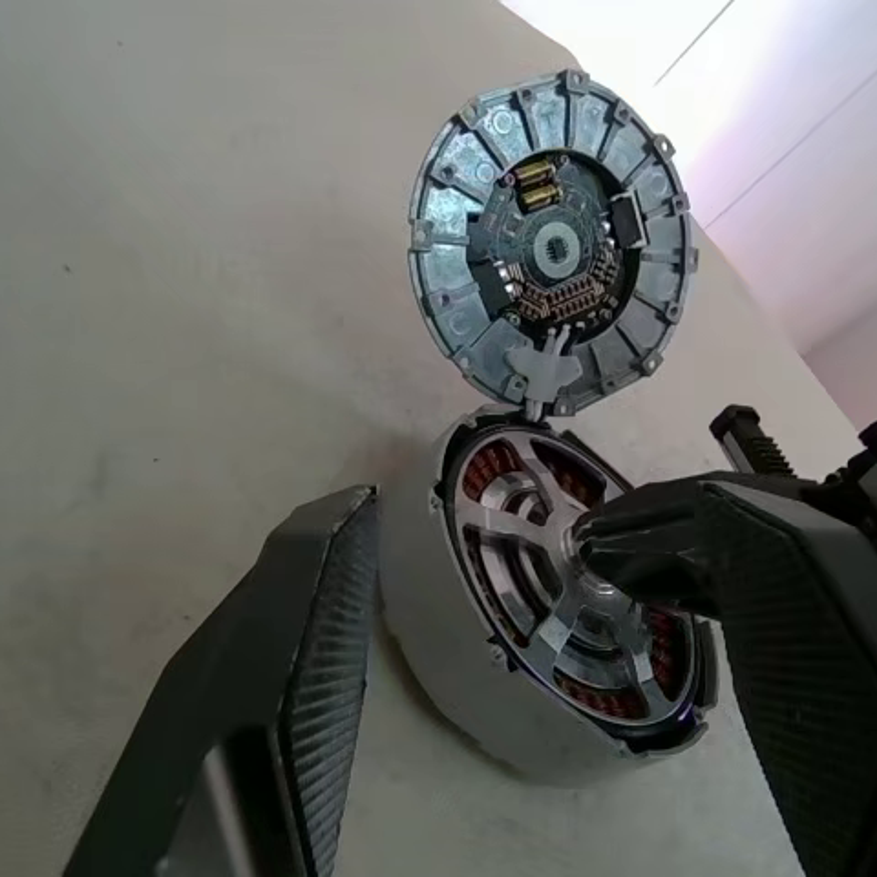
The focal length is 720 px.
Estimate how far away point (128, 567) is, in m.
0.132
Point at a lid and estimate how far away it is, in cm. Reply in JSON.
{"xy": [552, 256], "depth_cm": 19.8}
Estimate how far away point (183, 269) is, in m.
0.191
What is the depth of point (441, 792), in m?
0.151
